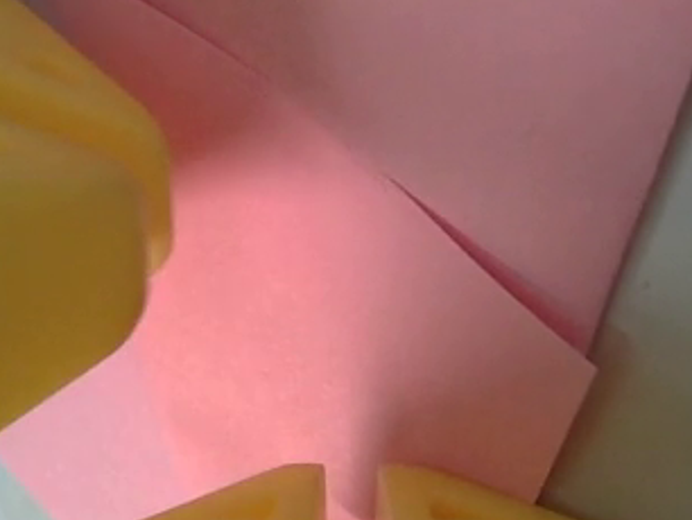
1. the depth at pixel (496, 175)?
Roughly 75mm.
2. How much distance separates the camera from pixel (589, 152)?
Roughly 69mm from the viewpoint.
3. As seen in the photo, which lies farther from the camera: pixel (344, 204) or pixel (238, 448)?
Probably pixel (238, 448).
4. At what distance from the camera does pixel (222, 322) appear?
It's roughly 107mm from the lens.
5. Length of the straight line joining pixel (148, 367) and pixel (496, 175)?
Straight line: 64mm.
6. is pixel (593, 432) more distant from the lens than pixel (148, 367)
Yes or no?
No
